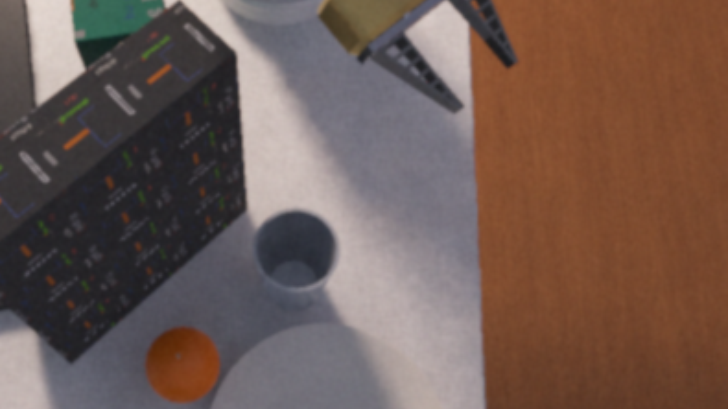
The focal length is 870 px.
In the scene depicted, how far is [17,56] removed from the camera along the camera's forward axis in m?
0.81

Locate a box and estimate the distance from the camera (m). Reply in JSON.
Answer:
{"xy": [104, 185], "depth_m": 0.524}

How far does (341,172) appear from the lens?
2.686ft

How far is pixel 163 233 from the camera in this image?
0.67m

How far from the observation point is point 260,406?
0.73m

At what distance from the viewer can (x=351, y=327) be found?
0.75 m
